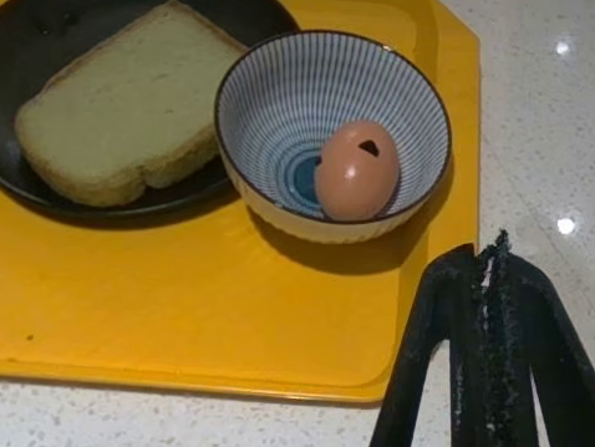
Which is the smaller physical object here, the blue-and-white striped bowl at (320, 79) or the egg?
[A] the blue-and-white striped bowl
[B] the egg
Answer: B
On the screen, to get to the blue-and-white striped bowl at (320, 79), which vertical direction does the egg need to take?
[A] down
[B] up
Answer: B
